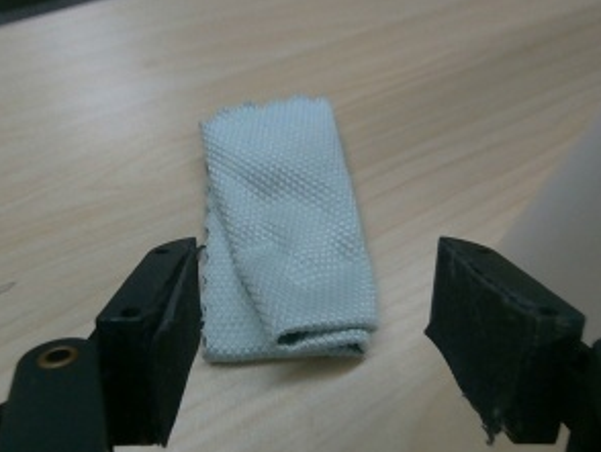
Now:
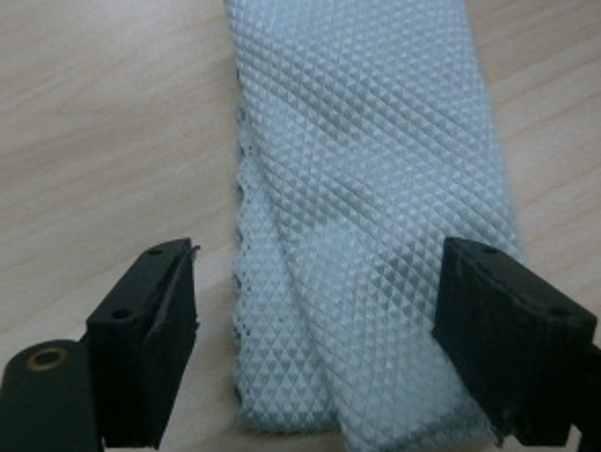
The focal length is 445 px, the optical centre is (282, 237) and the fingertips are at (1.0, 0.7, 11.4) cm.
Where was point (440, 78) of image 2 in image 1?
[321, 166]
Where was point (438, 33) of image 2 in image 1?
[320, 143]
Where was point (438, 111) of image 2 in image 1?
[320, 183]
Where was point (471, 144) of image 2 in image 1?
[338, 200]
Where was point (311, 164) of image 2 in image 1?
[251, 214]
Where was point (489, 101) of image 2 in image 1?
[349, 178]
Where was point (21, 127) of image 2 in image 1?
[67, 197]
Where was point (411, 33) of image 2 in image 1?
[305, 143]
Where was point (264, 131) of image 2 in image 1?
[223, 195]
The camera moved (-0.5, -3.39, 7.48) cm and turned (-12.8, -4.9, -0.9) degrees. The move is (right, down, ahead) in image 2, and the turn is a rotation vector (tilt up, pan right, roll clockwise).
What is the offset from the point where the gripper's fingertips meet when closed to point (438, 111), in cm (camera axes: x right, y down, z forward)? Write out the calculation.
Same point in image 1: (320, 183)
Lens distortion: small
Corrected for the turn = (320, 183) rotated by (12.8, 4.9, 0.9) degrees = (364, 77)
Disparity in x = 364 - 438 = -74 px
Pixels from centre = 364 - 282 = 82 px
Depth = (focal length × move right - pixels from centre × move ahead) / disparity = (445 × (-0.5) - 82 × 7.48) / (-74) = (-222.5 - 613.36) / (-74) = -835.86 / (-74) = 11.3 cm
Right of the camera = (x - centre x) × depth / focal length = (438 - 282) × 11.3 / 445 = 4.0 cm
Down from the camera = (y - centre y) × depth / focal length = (111 - 237) × 11.3 / 445 = -3.2 cm
Offset = (right, down, depth) - fingertips = (4.0, -3.2, 11.3) - (1.0, 0.7, 11.4) = (3.0, -3.9, -0.1) cm
Between the fingers? no
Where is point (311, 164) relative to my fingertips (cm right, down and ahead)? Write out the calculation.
Same point in image 1: (251, 214)
Lens distortion: small
Corrected for the turn = (251, 214) rotated by (12.8, 4.9, 0.9) degrees = (290, 111)
Disparity in y = 111 - 164 = -53 px
Pixels from centre = 111 - 237 = -126 px
Depth = (focal length × move down - pixels from centre × move ahead) / disparity = (445 × (-3.39) - (-126) × 7.48) / (-53) = (-1508.55 - (-942.48)) / (-53) = -566.07 / (-53) = 10.7 cm
Right of the camera = (x - centre x) × depth / focal length = (311 - 282) × 10.7 / 445 = 0.7 cm
Down from the camera = (y - centre y) × depth / focal length = (164 - 237) × 10.7 / 445 = -1.8 cm
Offset = (right, down, depth) - fingertips = (0.7, -1.8, 10.7) - (1.0, 0.7, 11.4) = (-0.3, -2.5, -0.7) cm
Between the fingers? no
